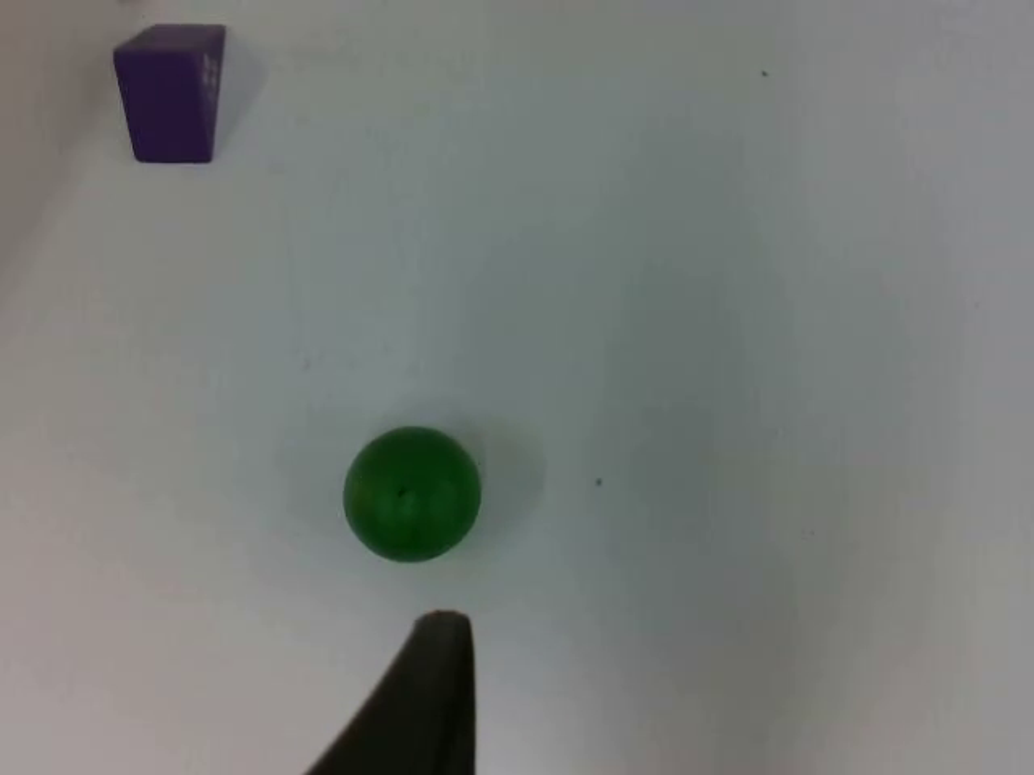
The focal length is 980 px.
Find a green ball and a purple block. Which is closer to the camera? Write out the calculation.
Green ball: pixel (411, 494), depth ≈ 30.9 cm
Purple block: pixel (172, 92), depth ≈ 36.0 cm
Depths: 30.9 < 36.0
Answer: green ball
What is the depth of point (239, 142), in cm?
37.9
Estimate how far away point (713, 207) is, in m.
0.367
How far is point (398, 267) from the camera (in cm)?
36.6
